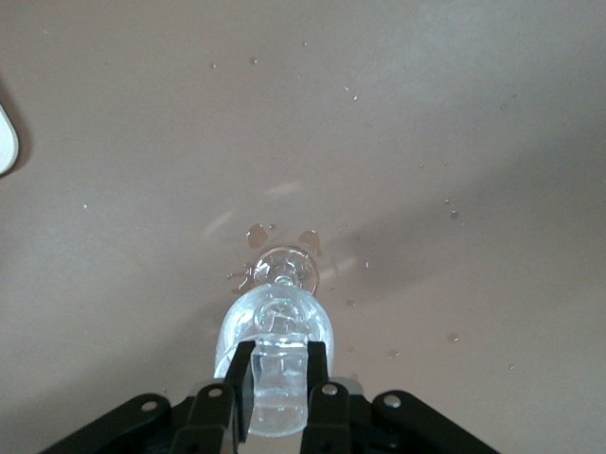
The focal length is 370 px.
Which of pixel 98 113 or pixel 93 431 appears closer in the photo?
pixel 93 431

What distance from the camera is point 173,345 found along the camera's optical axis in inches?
15.94

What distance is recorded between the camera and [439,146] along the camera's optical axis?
1.211 feet

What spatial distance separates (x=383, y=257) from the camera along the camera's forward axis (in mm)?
388

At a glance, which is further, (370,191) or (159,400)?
(370,191)

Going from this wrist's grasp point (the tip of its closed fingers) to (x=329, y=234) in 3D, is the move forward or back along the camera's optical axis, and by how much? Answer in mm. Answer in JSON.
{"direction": "forward", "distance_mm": 220}

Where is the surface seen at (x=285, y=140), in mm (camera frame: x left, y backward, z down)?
(20, -368, -88)

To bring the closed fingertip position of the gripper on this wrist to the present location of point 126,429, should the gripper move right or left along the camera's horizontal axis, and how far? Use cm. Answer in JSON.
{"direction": "left", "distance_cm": 3.7}

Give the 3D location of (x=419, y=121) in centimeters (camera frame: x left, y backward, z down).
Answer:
(-11.5, -36.5, -10.7)

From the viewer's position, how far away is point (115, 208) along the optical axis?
379 mm

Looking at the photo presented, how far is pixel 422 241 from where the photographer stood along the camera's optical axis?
1.264ft

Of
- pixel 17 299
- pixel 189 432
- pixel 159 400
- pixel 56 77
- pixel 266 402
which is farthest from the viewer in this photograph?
pixel 17 299

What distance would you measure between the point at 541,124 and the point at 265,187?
0.28 m

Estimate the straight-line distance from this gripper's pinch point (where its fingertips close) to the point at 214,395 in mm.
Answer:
53

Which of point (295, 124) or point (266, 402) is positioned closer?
point (266, 402)

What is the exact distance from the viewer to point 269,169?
37.3cm

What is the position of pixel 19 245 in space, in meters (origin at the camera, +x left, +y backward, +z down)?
(0.304, -0.386, 0.018)

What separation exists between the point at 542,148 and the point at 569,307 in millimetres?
178

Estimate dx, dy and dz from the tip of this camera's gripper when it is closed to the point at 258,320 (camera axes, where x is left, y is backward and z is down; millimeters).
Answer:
(13, -19, -14)

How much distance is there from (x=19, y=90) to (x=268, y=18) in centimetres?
25.6

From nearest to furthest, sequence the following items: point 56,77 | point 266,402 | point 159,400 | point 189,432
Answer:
point 189,432 < point 159,400 < point 266,402 < point 56,77

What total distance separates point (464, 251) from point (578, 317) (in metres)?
0.15

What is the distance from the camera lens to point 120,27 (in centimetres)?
35.0

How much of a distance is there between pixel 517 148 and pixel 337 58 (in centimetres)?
20.3

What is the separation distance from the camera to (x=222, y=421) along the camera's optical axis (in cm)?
10.0

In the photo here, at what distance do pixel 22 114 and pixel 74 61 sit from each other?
0.250 ft

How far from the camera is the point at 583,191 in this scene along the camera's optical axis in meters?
0.38
